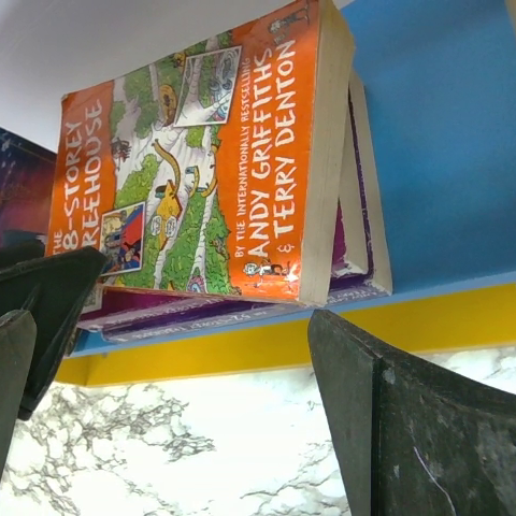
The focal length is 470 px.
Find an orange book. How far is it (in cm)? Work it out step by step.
Pixel: (200, 153)
Endpoints: (185, 294), (211, 37)
Size in pixels = √((211 - 185)² + (294 - 37)²) = 258 px
True size ≈ 13.1 cm
Distance = focal length × true size / size in pixels = 470 × 13.1 / 258 = 23.9 cm
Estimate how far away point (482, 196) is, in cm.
20.9
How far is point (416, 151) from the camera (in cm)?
23.6
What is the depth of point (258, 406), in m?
0.41
